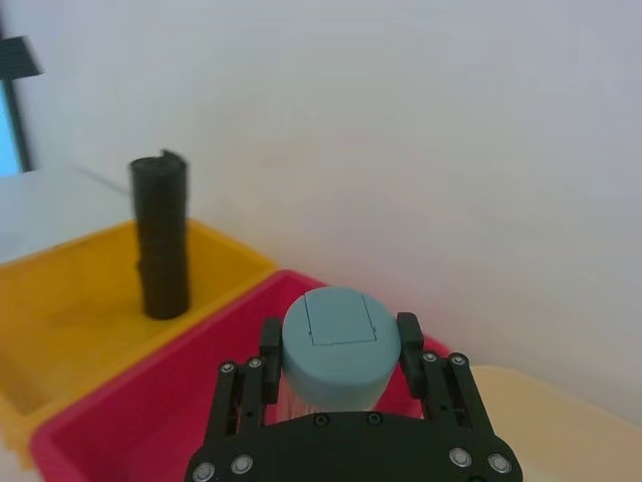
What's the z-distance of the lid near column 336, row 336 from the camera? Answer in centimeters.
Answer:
16.0 cm.
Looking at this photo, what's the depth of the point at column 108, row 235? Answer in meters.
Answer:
0.375 m.
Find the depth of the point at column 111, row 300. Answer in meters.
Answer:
0.378 m.
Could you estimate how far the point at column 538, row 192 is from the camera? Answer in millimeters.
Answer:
302 mm.
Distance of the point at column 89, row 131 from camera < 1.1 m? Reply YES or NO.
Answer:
YES.
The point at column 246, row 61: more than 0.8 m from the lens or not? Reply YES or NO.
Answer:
NO.
